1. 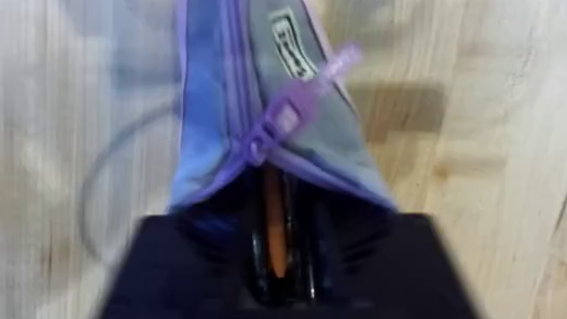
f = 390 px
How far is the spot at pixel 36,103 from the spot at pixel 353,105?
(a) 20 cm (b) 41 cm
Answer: a
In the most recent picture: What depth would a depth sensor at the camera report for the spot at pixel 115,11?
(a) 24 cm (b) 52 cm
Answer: a
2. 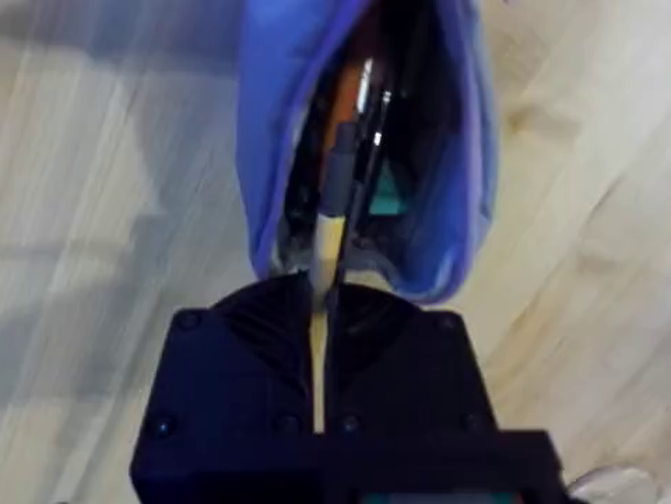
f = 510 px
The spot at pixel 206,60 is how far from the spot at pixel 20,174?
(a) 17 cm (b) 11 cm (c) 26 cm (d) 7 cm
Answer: b
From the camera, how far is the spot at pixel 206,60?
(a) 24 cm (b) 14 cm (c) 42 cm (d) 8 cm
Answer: a
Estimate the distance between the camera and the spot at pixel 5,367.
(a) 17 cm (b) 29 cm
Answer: b
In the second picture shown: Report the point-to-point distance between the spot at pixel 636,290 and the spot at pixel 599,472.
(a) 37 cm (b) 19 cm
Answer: b
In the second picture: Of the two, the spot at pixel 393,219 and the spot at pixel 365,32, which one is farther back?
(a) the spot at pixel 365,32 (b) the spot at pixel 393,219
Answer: b
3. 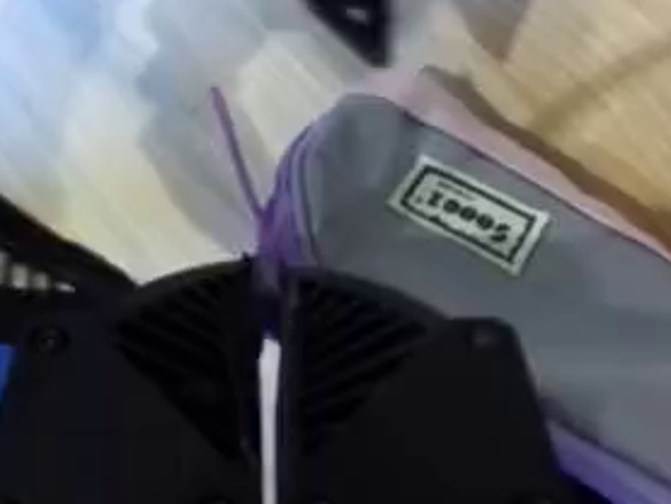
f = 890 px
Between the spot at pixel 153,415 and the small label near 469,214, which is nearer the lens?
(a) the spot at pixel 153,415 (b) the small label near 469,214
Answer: a
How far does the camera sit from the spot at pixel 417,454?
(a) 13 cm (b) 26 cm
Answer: a
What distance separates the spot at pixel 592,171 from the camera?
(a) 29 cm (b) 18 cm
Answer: a
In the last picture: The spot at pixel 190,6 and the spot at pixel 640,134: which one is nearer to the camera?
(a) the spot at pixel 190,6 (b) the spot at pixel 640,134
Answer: b
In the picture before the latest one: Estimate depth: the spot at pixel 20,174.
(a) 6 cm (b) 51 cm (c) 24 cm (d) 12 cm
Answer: c
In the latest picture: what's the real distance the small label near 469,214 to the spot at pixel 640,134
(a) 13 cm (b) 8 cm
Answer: b
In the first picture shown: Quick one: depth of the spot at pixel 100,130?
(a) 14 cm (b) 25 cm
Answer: b
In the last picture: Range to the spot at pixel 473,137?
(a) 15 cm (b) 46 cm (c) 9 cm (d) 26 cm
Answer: d
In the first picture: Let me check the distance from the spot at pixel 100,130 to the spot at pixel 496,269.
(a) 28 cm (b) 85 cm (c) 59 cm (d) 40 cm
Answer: a
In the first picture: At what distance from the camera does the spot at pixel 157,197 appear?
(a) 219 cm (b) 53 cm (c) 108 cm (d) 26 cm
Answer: d
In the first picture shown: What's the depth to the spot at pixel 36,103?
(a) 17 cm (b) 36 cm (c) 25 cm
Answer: c
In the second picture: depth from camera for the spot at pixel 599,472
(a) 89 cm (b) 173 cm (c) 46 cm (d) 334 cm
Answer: c
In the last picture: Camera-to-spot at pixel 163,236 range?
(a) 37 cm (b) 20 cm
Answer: a
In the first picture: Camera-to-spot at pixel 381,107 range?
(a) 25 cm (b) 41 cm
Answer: a
